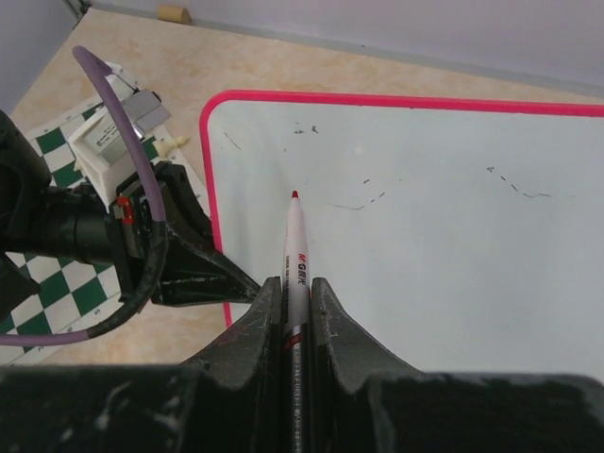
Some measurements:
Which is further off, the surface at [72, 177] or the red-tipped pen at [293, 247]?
The surface at [72, 177].

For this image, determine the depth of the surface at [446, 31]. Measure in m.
0.542 m.

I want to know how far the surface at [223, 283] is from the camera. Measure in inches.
12.3 in.

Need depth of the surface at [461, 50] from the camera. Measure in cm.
55.8 cm.

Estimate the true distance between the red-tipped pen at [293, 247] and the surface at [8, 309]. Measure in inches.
10.5 in.

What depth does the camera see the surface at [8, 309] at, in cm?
30.4 cm.

